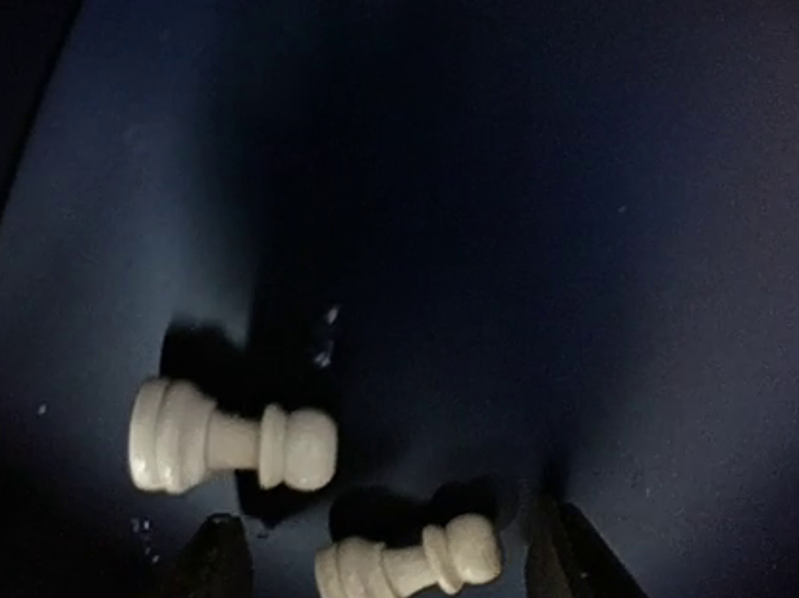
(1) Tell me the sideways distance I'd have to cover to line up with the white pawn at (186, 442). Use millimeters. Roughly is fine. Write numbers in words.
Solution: left twenty-six millimetres
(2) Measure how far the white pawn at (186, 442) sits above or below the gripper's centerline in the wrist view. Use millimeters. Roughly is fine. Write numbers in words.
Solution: up twenty-six millimetres
